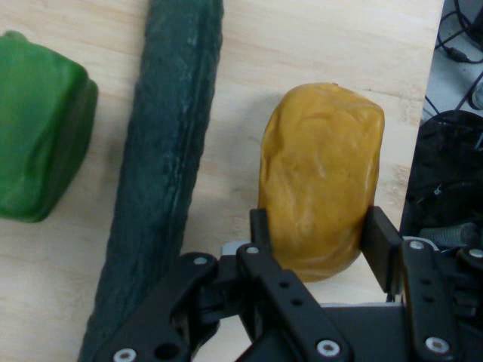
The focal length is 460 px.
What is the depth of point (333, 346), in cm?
9.3
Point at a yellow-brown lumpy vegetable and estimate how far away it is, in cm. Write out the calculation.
Position in the image: (321, 147)
Edges: (260, 175), (374, 189)
Size in the image = √((374 - 260)² + (189 - 175)²) = 115 px
True size ≈ 4.9 cm
Distance from the camera = focal length · true size / size in the image = 460 · 4.9 / 115 = 19.6 cm
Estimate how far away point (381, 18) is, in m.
0.28
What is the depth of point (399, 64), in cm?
27.4
